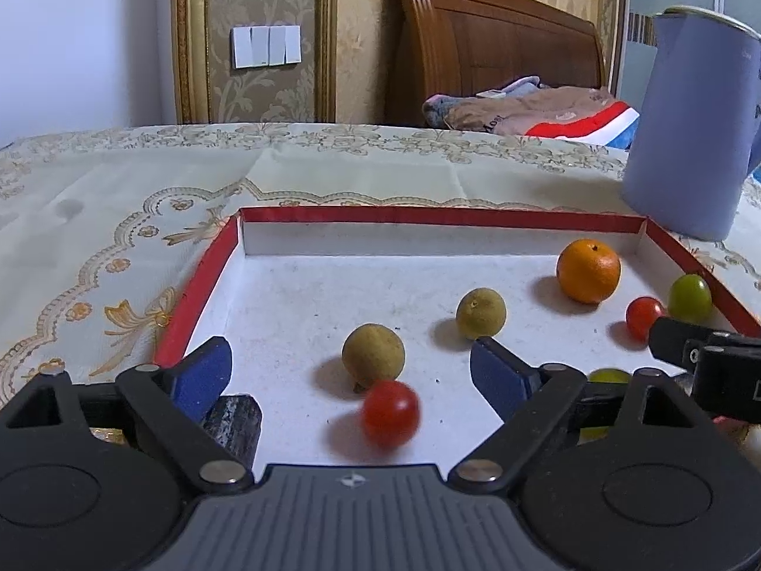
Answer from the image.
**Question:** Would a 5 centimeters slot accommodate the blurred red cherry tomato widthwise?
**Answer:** Yep.

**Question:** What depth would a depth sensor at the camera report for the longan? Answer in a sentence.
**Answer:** It's 18.2 centimeters away.

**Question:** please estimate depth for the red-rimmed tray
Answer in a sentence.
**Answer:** I'd estimate 28.8 centimeters.

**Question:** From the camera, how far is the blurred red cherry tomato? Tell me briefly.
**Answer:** Maybe 15.3 centimeters.

